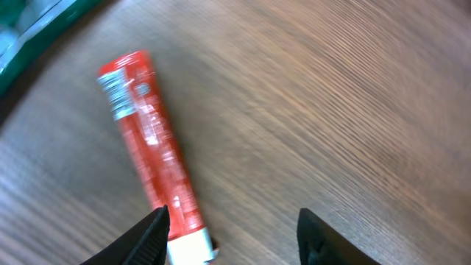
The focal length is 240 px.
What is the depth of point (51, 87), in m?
0.159
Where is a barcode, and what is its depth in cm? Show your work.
Position in the image: (112, 80)
Edge pixels: (109, 72), (125, 116)
Apparent size = √((125 - 109)² + (116 - 72)²) = 47 px
Actual size ≈ 3.1 cm
Distance = focal length × actual size / apparent size = 240 × 3.1 / 47 = 15.8 cm
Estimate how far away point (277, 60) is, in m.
0.172
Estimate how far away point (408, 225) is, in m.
0.171
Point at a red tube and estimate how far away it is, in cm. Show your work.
Position in the image: (126, 79)
Edge pixels: (137, 169), (180, 154)
Apparent size = √((180 - 137)² + (169 - 154)²) = 46 px
Actual size ≈ 2.8 cm
Distance = focal length × actual size / apparent size = 240 × 2.8 / 46 = 14.6 cm
